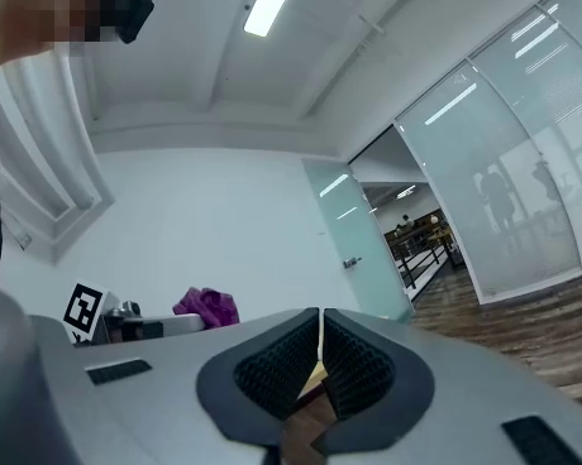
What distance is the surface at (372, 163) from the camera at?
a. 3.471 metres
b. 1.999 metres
a.
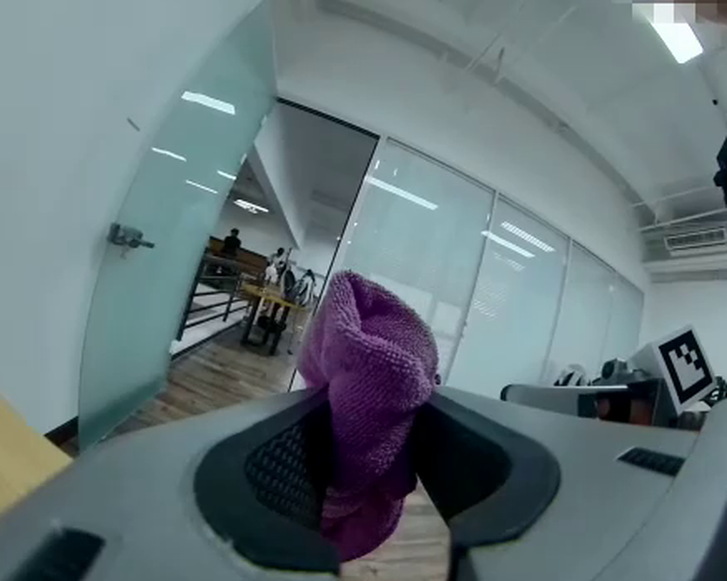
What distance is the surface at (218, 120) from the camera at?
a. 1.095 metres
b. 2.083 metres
a.
